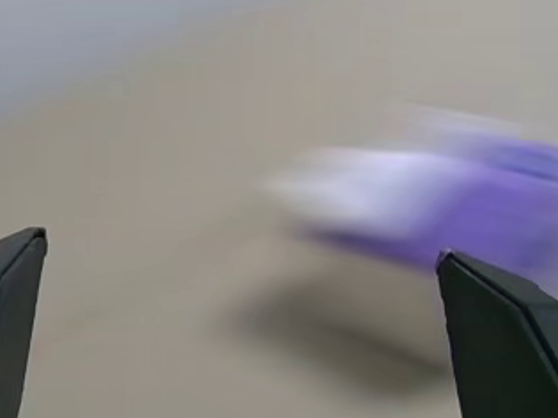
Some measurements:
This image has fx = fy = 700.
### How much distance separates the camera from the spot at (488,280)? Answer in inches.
About 4.5 in.

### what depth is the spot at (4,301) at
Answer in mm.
About 97 mm.

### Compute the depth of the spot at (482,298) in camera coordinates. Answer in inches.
About 4.5 in.

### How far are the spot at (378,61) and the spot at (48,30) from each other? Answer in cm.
About 40.0 cm.

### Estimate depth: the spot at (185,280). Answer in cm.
About 45.7 cm.

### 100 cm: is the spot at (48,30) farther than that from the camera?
Nope.

